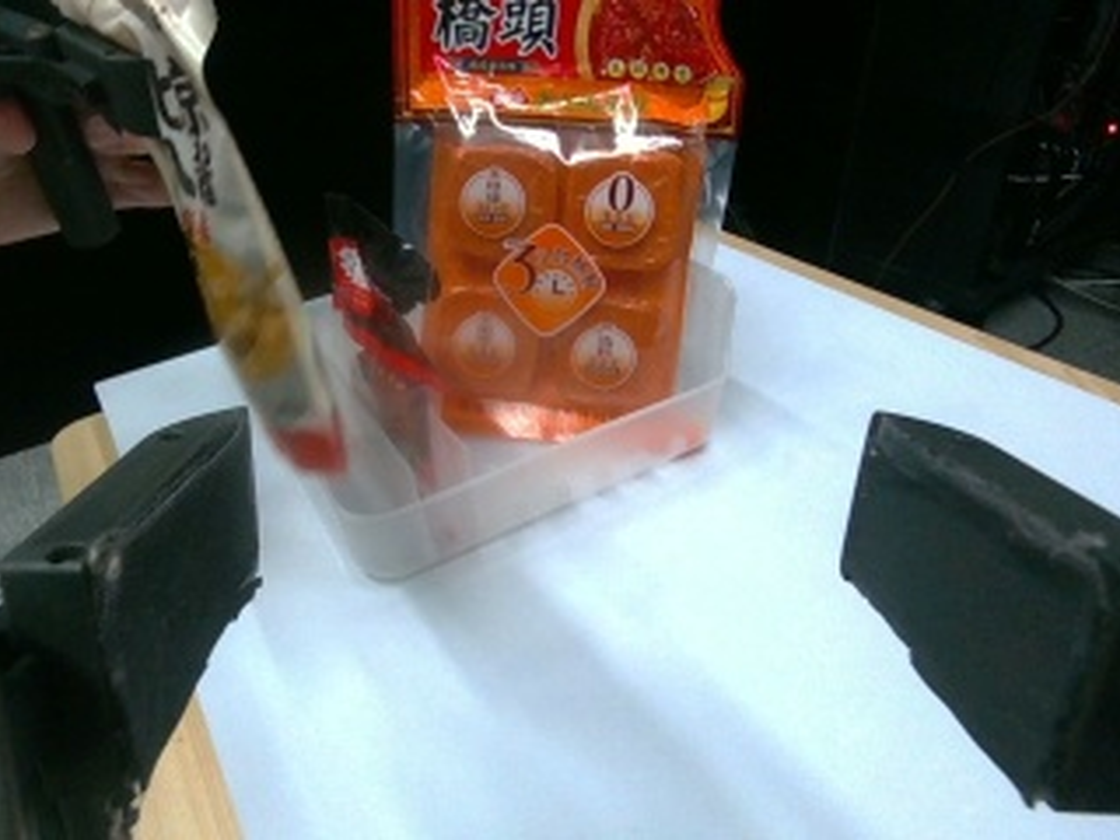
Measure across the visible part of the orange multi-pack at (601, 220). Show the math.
Actual span ≈ 17.8 cm
Edges: (397, 220), (719, 220)
Apparent span = 719 − 397 = 322 px
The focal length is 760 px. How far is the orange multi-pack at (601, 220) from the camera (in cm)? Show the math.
Depth = focal length × actual span ÷ apparent span = 760 × 17.8 ÷ 322 = 42.0 cm
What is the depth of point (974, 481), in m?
0.076
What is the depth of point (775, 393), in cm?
46.8
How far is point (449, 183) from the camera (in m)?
0.417
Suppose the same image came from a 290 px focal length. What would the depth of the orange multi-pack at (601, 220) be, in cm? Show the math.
Depth = focal length × actual span ÷ apparent span = 290 × 17.8 ÷ 322 = 16.0 cm
